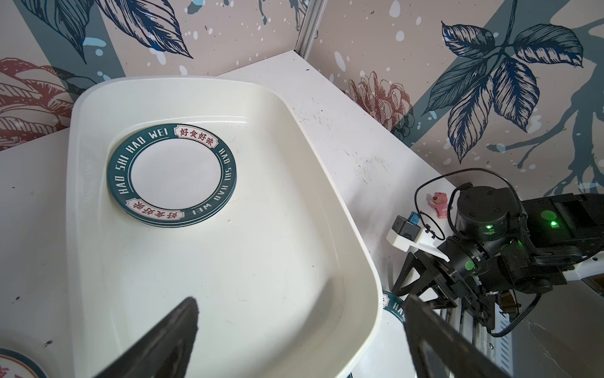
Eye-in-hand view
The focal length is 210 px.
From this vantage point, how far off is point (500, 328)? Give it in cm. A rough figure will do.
45 cm.
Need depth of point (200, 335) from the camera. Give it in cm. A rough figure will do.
27 cm.
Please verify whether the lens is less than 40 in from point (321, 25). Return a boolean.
True
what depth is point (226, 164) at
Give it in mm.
385 mm.
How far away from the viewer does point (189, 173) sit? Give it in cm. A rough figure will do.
36 cm.
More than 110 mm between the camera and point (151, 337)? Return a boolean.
False
